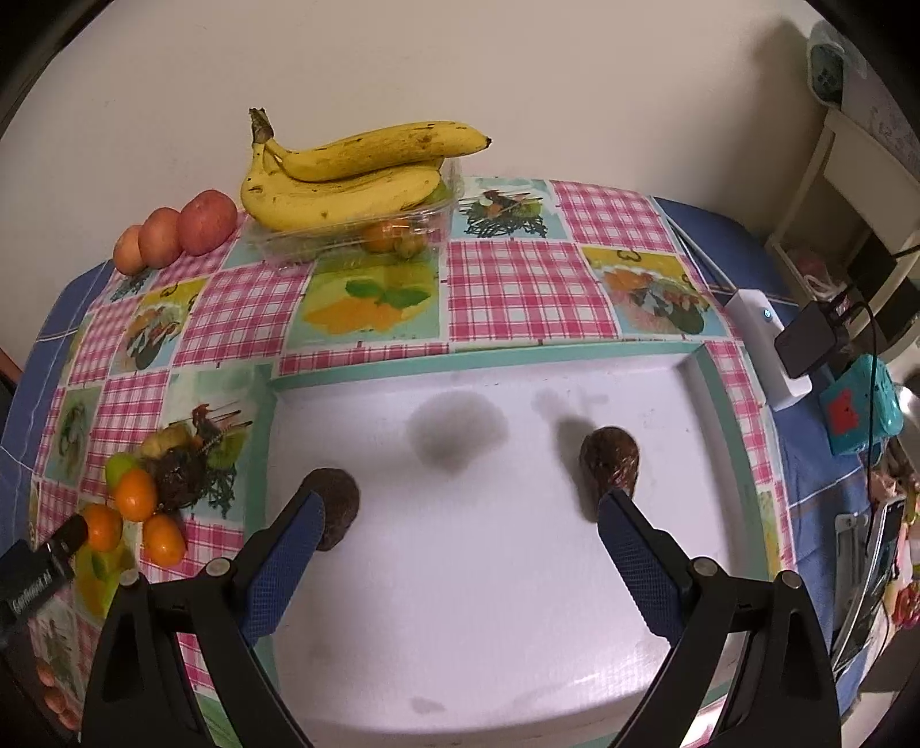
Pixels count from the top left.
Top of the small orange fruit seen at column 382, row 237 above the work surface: 4 cm
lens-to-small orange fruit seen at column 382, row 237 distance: 26 cm
